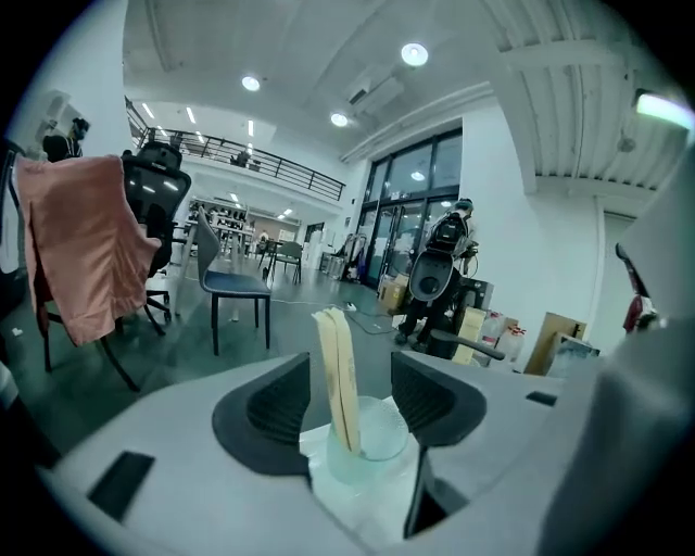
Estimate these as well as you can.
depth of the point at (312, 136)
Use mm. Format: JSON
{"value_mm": 4883}
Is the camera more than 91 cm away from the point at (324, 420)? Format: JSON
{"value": false}
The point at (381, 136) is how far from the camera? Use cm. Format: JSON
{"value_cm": 397.8}
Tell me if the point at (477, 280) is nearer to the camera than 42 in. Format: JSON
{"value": false}
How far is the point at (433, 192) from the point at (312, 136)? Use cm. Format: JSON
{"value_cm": 491.0}
